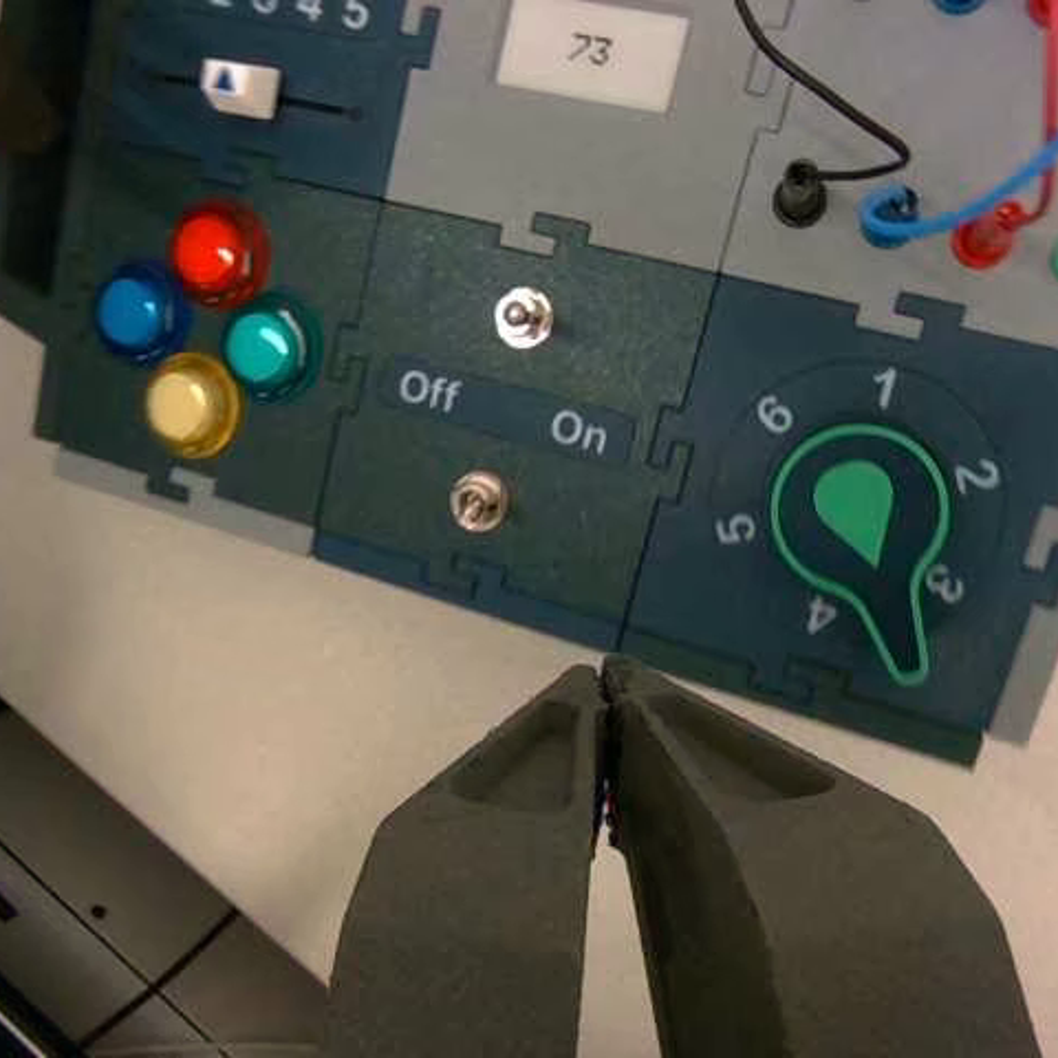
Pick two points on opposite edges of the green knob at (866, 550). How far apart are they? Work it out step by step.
Physical size ≈ 3.8 cm
Endpoints: (774, 537), (935, 560)
Apparent size = √((935 - 774)² + (560 - 537)²) = 163 px
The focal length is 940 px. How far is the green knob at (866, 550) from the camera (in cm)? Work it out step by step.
Distance = focal length · physical size / apparent size = 940 · 3.8 / 163 = 21.9 cm
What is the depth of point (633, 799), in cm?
11.7
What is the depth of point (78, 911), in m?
0.543
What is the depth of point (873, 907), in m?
0.071
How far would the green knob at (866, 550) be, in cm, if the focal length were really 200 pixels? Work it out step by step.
Distance = focal length · physical size / apparent size = 200 · 3.8 / 163 = 4.7 cm
